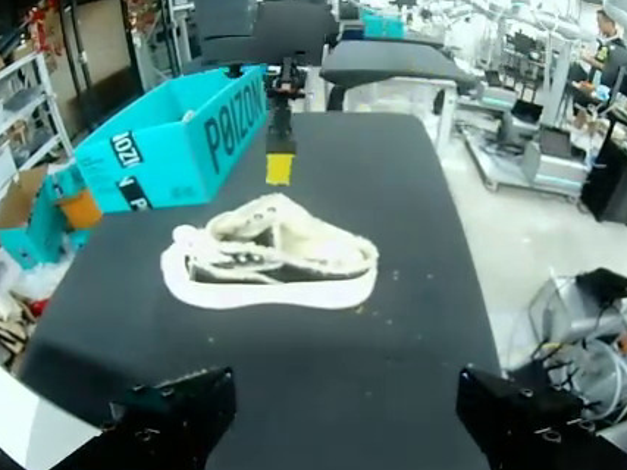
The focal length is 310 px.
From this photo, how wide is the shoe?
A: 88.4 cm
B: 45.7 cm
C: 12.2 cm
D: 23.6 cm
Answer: C
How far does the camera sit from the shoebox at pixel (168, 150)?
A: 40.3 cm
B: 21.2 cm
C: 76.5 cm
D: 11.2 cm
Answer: A
